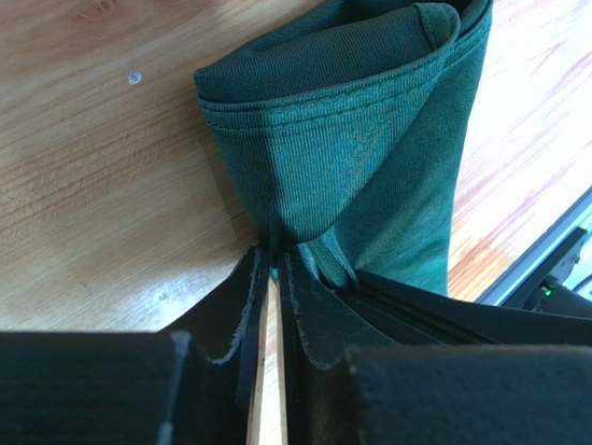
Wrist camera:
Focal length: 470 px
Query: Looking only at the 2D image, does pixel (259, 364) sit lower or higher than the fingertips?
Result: Pixel (259, 364) is lower in the 2D image.
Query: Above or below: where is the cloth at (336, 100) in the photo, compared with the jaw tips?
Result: The cloth at (336, 100) appears above the jaw tips in the photo.
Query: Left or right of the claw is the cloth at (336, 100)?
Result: My answer: right.
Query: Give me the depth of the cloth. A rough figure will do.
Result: The depth is 10 centimeters.
